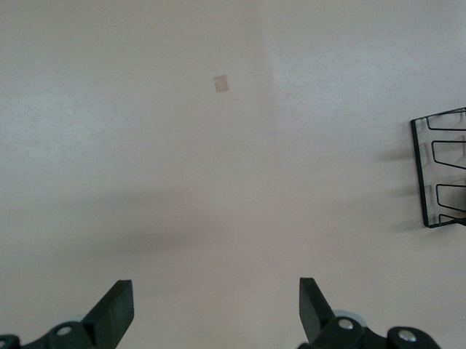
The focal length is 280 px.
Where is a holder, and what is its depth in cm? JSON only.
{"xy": [437, 174], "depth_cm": 56.8}
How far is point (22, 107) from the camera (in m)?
0.540
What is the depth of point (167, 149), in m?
0.556
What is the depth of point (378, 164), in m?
0.564
